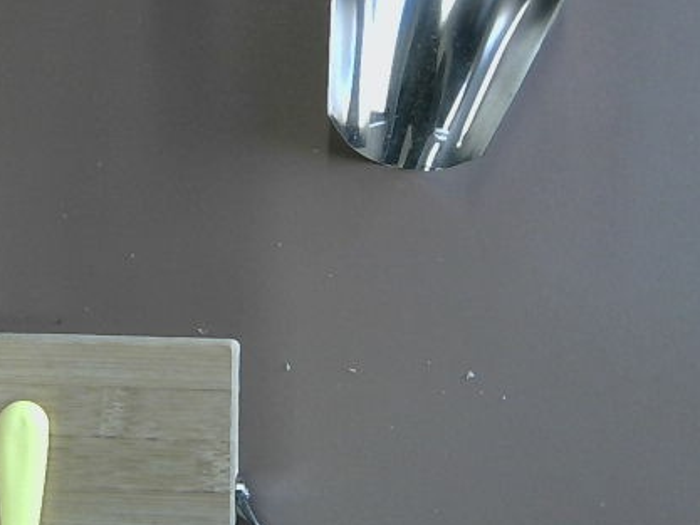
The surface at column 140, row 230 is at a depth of 0.344m.
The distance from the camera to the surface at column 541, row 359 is 0.349m.
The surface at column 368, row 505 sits 0.351m from the camera.
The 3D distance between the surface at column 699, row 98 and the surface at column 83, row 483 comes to 0.314m.
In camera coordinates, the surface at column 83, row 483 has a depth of 0.333m.
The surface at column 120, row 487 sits 0.334m from the camera.
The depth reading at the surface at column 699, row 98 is 0.345m.
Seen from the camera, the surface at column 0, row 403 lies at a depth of 0.332m.
